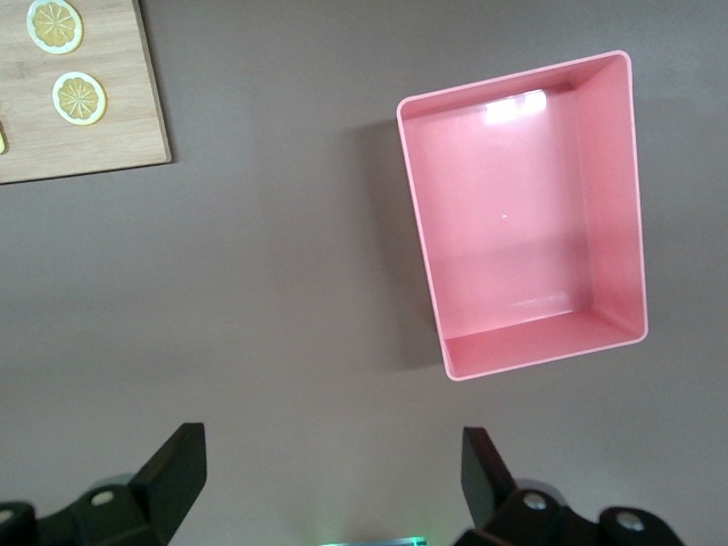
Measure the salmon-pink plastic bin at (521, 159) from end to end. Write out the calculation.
True size ≈ 32.1 cm
Opposite edges: (510, 75), (564, 356)
Apparent size = √((564 - 510)² + (356 - 75)²) = 286 px
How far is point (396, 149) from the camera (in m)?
0.553
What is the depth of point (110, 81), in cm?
50.9
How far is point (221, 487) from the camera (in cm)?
66.1
